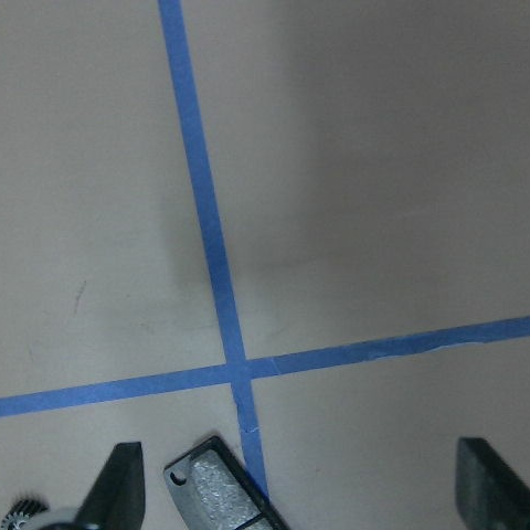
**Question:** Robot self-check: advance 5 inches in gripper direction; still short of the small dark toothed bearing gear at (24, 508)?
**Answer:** no

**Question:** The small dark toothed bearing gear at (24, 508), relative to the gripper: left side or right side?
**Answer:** left

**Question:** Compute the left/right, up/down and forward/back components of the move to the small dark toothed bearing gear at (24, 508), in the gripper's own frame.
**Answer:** left 5.2 inches, down 3.1 inches, forward 3.6 inches

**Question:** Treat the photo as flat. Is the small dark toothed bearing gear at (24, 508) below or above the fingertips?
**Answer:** below

